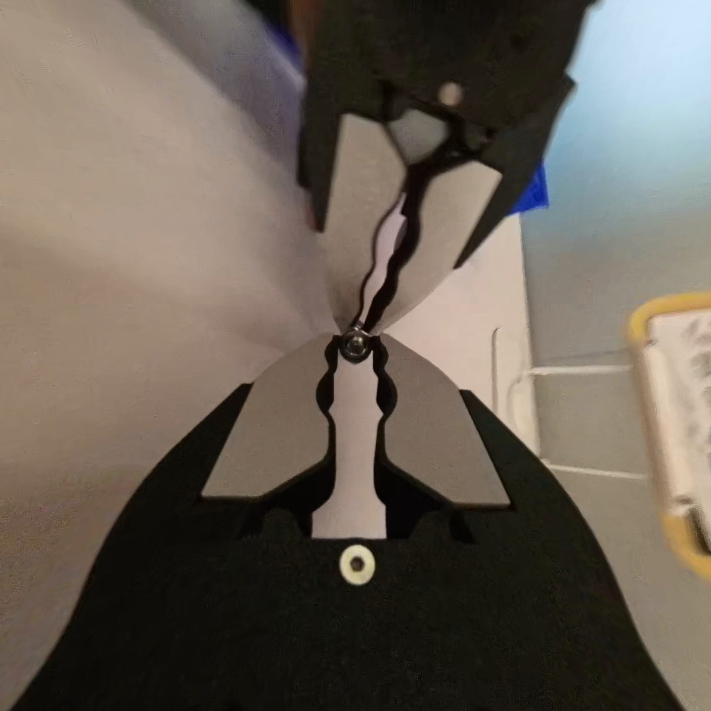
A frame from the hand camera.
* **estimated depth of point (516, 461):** 7.0 cm
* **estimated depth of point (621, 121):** 57.2 cm
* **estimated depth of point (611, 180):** 55.6 cm
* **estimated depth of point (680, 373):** 37.3 cm
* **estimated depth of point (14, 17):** 11.0 cm
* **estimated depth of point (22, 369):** 9.7 cm
